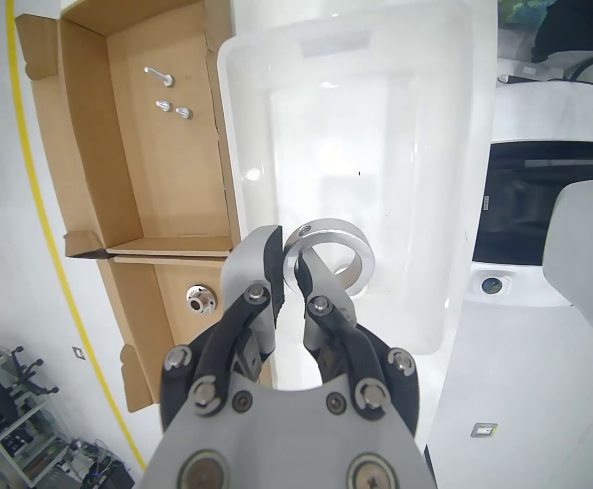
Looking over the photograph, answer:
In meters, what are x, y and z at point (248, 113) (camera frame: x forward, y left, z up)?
(0.275, 0.051, 0.170)

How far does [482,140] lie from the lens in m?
0.232

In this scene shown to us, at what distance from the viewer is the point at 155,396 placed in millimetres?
419

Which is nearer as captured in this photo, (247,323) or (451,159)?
(247,323)

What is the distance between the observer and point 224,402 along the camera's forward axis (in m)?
0.057

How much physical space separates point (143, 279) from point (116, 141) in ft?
0.742

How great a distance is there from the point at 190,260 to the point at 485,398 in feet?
5.233

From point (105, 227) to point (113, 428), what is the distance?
9.621 feet

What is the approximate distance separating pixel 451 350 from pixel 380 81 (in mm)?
368

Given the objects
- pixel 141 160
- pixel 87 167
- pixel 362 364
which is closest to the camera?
pixel 362 364

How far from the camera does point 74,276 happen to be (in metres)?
1.451

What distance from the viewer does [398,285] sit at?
0.300 metres

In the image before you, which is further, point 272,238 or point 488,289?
point 488,289

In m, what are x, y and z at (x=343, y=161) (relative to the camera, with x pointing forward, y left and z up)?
(0.270, -0.067, 0.106)

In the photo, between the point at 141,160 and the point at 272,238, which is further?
the point at 141,160

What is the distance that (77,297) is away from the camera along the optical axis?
151.3cm

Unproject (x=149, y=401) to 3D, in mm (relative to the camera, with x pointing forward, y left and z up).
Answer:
(432, 285, -314)

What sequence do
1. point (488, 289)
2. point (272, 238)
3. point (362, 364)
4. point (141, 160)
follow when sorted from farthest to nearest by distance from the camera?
point (488, 289) → point (141, 160) → point (272, 238) → point (362, 364)

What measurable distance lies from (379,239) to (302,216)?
106mm

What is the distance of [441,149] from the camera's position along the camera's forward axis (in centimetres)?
24.4

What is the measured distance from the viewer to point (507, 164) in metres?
0.557

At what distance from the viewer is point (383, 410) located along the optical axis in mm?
56

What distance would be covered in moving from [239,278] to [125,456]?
141.71 inches
